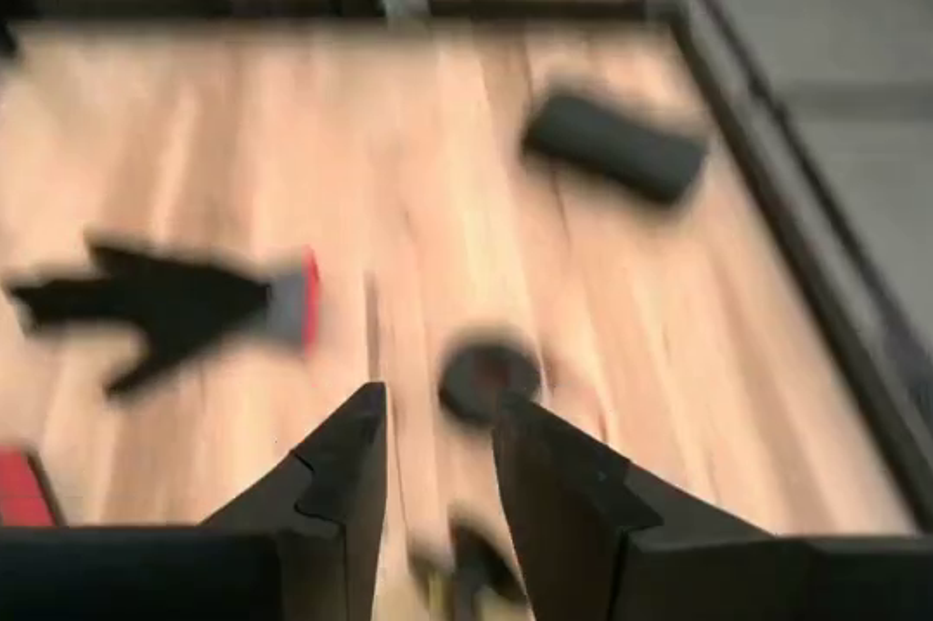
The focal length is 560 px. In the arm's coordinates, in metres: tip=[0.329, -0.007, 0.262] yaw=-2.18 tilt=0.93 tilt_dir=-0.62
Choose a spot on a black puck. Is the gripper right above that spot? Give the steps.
Black puck: pixel (489, 369)
Where the gripper would land: (401, 584)
Gap right in the picture ≈ 0.059 m
Gap up in the picture ≈ 0.129 m
Picture right, in the arm's axes = (cos(yaw), sin(yaw)) = (cos(-2.18), sin(-2.18)) = (-0.572, -0.820)
Picture up, in the arm's axes = (-sin(yaw), cos(yaw)) = (0.820, -0.572)
Move = gap right × picture right + gap up × picture up = 0.059 × (-0.572, -0.820) + 0.129 × (0.820, -0.572) = (0.072, -0.122) m
Goal = tip + move = (0.329, -0.007) + (0.072, -0.122) = (0.401, -0.129) m
Distance to move = √(0.072² + (-0.122)²) = 0.142 m
Lined up (within 0.02 m)? 0.142 ≥ 0.02, so no
